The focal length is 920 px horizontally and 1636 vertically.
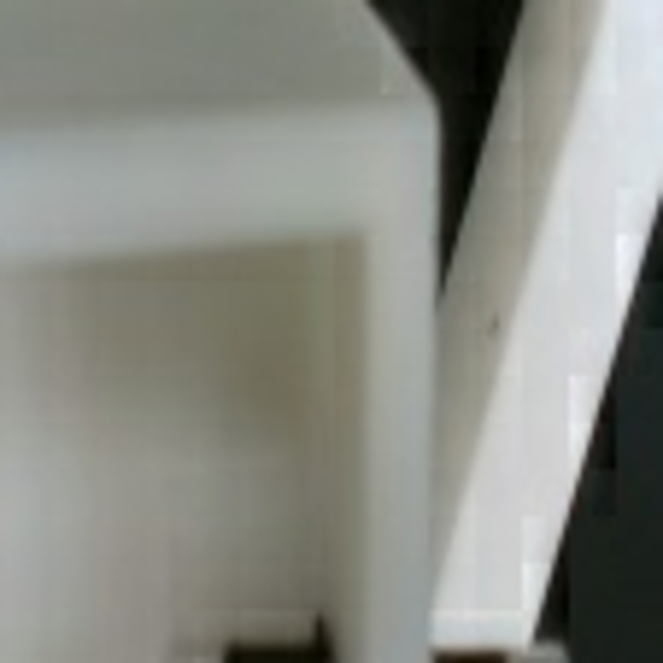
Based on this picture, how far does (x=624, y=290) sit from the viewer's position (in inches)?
6.73

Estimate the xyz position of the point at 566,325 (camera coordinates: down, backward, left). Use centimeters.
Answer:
(-0.1, -17.0, -4.2)

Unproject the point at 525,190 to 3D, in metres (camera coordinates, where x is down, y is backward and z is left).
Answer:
(-0.015, -0.173, -0.036)

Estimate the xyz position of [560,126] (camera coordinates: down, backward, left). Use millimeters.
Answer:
(-21, -166, -41)

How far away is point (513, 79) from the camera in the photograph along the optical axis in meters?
0.187

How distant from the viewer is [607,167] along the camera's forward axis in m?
0.166

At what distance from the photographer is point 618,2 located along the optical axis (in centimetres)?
16.1

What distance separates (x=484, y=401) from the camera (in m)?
0.172

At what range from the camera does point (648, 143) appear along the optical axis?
167 millimetres

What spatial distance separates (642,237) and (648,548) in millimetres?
65

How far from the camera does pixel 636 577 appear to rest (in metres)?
0.221

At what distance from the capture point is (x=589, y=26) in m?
0.163

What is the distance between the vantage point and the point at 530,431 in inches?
6.80
